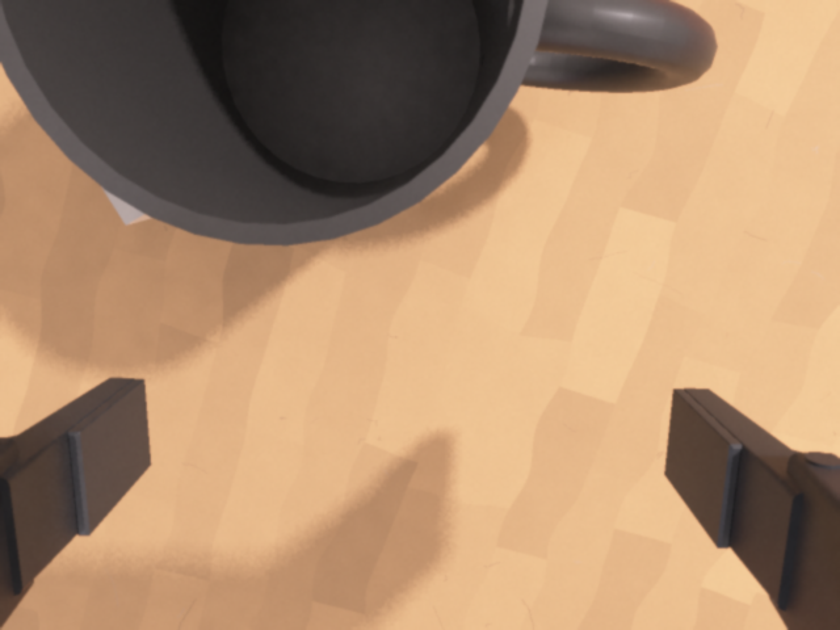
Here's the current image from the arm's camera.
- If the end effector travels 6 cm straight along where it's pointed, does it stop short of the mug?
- yes
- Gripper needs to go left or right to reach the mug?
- left
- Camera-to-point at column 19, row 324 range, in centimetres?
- approximately 21.4 cm
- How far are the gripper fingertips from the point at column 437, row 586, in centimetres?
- approximately 11.8 cm
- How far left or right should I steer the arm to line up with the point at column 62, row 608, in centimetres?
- left 11.7 cm
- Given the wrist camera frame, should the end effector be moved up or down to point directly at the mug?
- up
